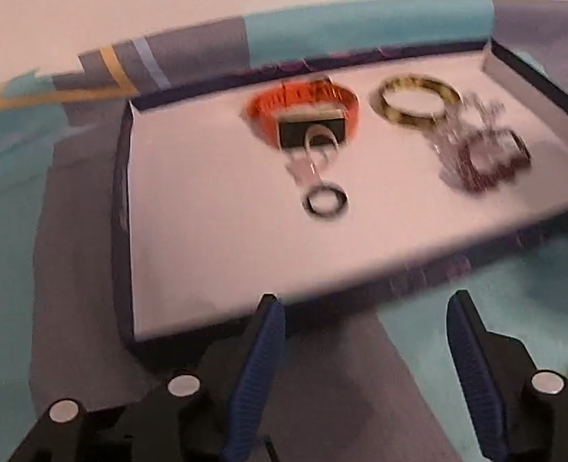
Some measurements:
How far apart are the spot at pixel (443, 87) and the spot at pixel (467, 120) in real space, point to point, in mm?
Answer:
Around 36 mm.
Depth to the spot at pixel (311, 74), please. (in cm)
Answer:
About 29.3 cm from the camera.
